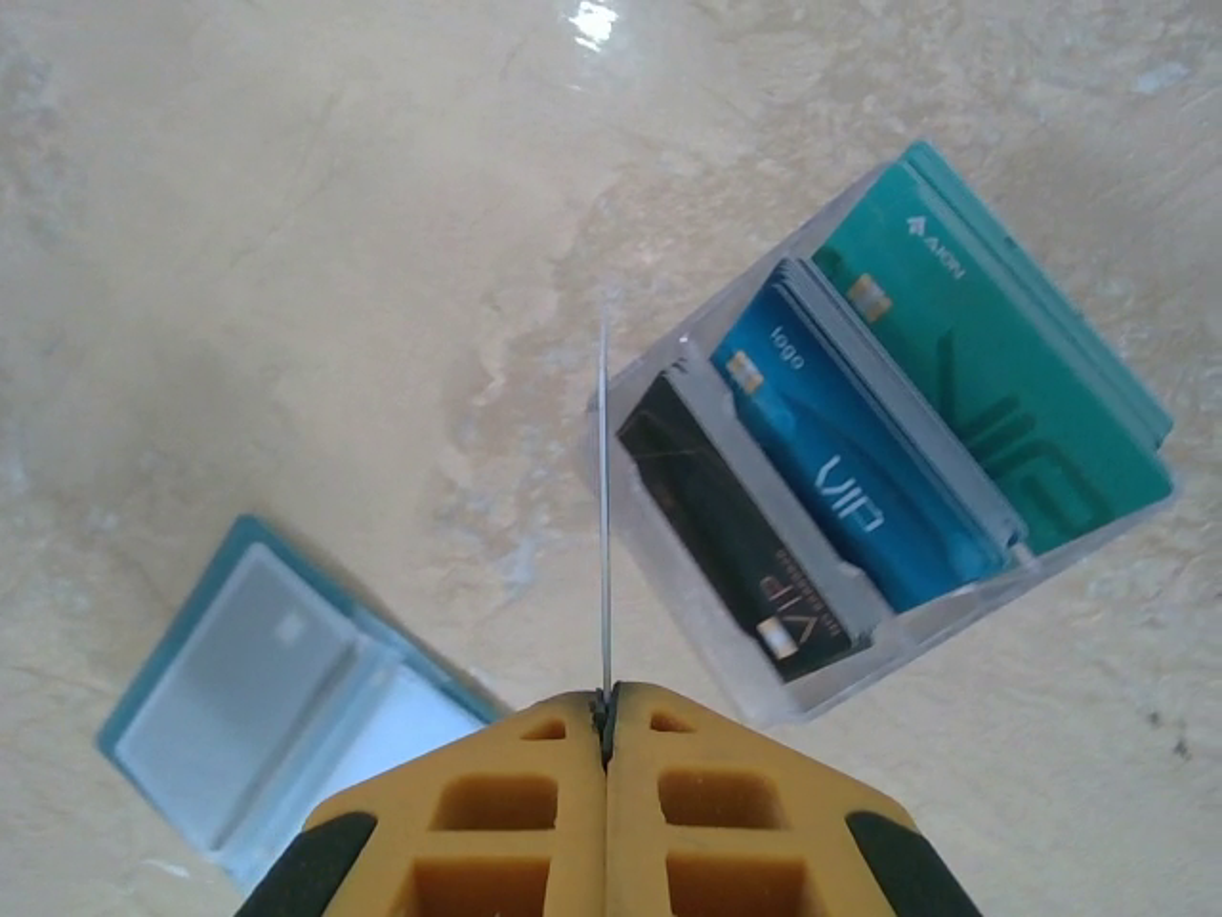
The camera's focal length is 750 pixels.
How long does the blue credit card at (892, 488) measure from end to end?
86 millimetres
Looking at this photo, what's the depth of the blue credit card at (892, 488)?
182 millimetres
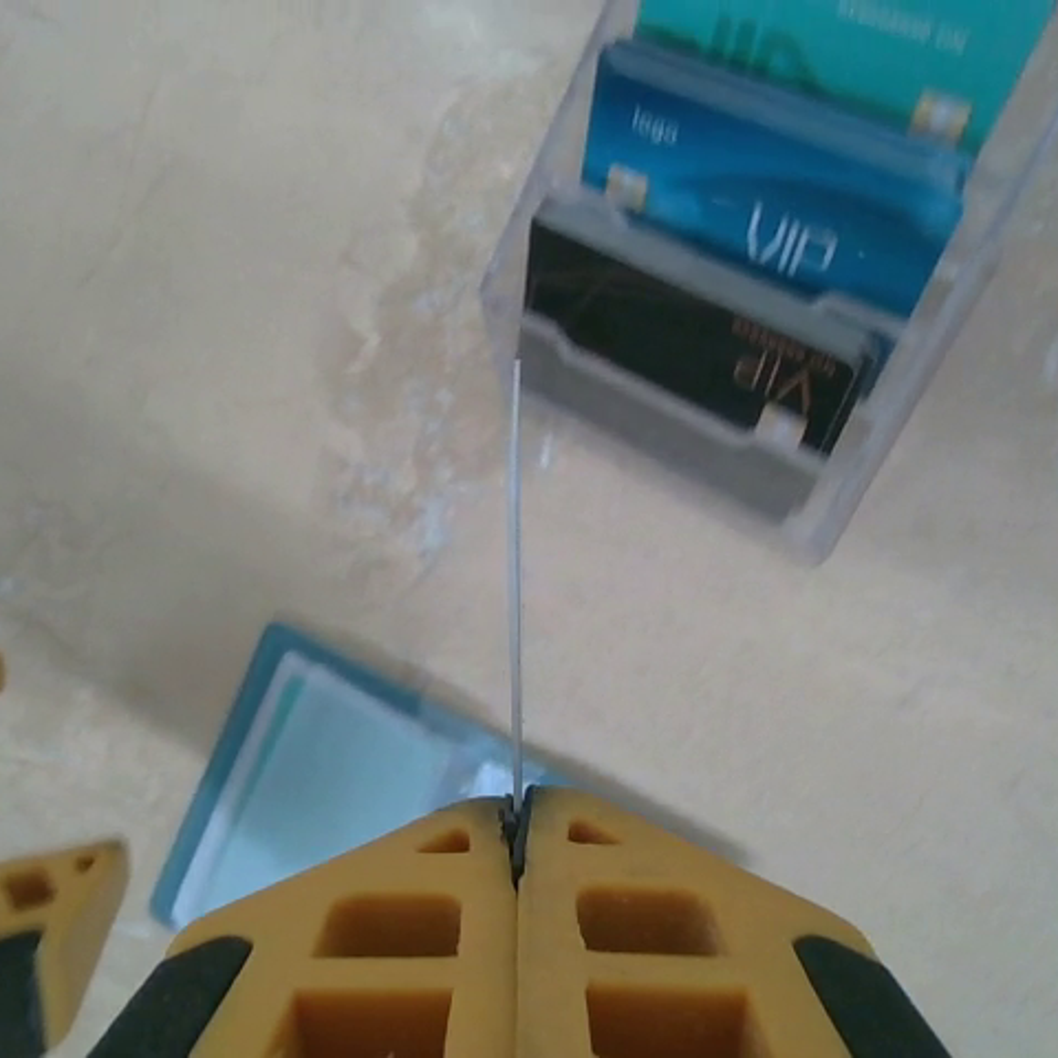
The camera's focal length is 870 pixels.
Looking at this photo, what's the depth of the blue credit card at (794, 188)?
192 millimetres
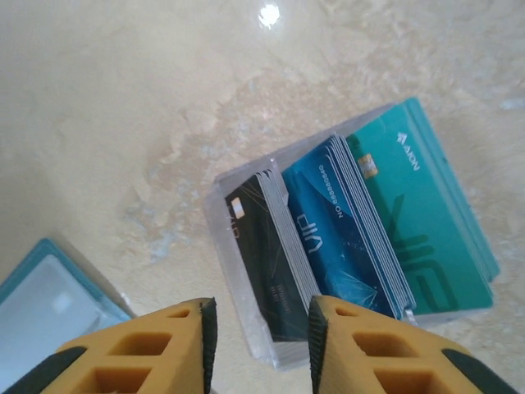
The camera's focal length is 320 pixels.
Looking at this photo, what's the depth of the dark VIP credit card at (277, 295)?
162 millimetres
